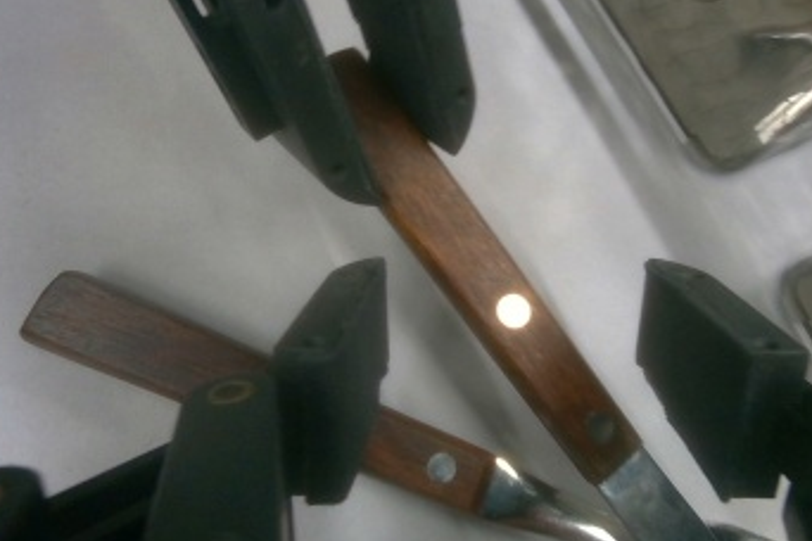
the wooden handle located at x=430, y=212 max extent: 0.087m
the brown handle located at x=89, y=323 depth from viewpoint: 0.102m
estimated width of the wooden handle located at x=430, y=212: 0.014m
the wooden handle located at x=430, y=212 depth (from camera): 0.099m
